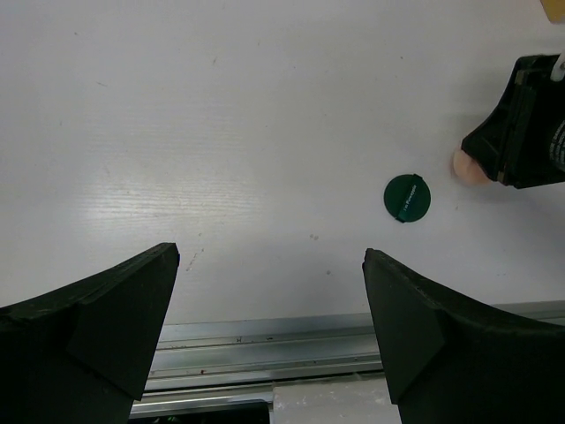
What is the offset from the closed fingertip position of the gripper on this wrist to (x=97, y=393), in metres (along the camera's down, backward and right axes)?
(0.028, 0.063, -0.041)

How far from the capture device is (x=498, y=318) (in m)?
0.07

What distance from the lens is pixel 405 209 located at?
0.37 meters

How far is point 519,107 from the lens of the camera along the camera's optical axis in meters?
0.25

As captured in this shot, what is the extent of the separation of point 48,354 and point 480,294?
422mm

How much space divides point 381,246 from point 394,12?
26.4 centimetres

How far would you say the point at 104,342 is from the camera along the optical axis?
90mm

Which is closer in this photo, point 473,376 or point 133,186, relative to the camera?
point 473,376

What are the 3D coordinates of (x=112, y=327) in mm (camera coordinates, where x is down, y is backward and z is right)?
(30, -94, -46)

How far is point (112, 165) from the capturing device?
0.35m

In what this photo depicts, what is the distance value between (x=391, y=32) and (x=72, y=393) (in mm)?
431

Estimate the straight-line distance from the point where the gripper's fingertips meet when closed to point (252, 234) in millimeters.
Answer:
212

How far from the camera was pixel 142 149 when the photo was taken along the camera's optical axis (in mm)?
351

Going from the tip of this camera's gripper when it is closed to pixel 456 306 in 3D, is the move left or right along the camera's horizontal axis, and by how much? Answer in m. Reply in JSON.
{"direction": "right", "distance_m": 0.048}

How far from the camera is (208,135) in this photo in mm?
359

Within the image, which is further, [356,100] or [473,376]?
[356,100]

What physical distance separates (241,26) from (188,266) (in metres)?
0.26

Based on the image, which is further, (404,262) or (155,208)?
(404,262)

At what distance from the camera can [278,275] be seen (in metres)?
0.36

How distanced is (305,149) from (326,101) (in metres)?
0.06

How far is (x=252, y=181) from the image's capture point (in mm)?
362

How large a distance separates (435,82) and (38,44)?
42.2cm

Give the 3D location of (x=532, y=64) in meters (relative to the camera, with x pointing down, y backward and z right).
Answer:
(-0.108, -0.245, 0.179)

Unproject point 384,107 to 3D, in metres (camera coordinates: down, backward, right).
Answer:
(-0.119, -0.382, 0.113)

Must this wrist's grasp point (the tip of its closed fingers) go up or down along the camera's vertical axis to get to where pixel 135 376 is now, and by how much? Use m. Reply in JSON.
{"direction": "down", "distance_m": 0.035}
